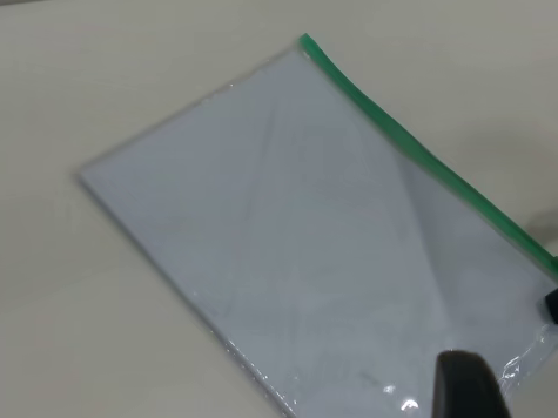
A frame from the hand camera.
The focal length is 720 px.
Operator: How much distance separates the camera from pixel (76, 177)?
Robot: approximately 50.6 cm
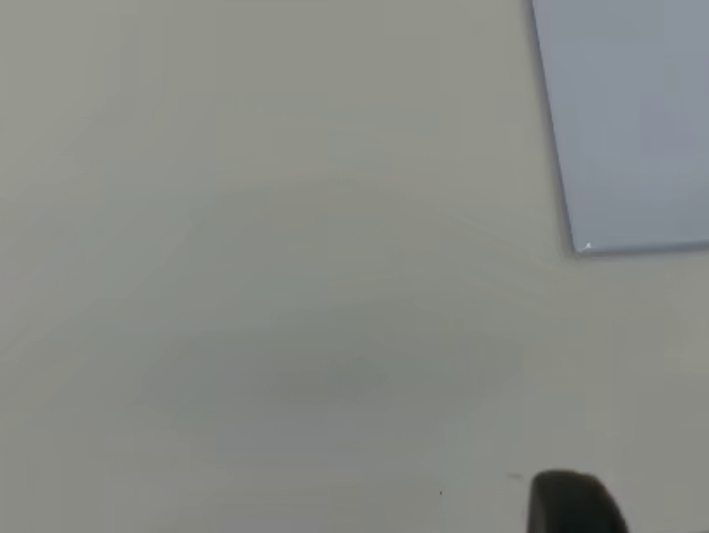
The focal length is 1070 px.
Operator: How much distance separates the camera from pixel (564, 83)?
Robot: approximately 56.6 cm
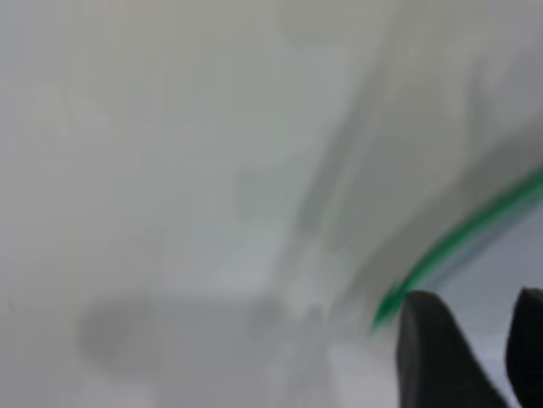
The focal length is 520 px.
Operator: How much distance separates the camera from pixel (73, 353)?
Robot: approximately 23.7 cm
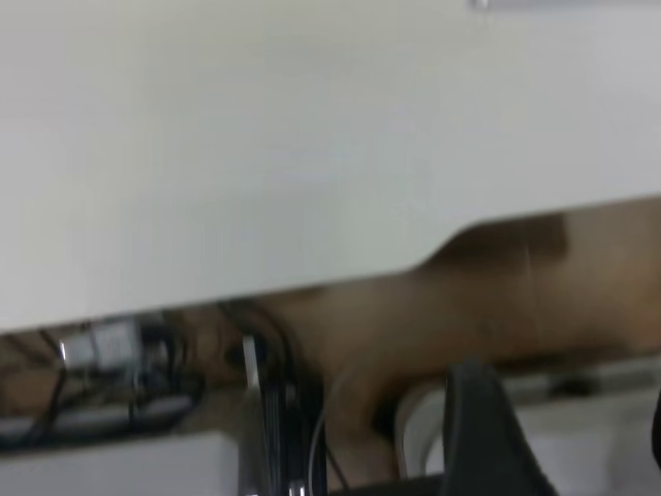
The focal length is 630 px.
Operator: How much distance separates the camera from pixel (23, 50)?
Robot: approximately 41.6 cm
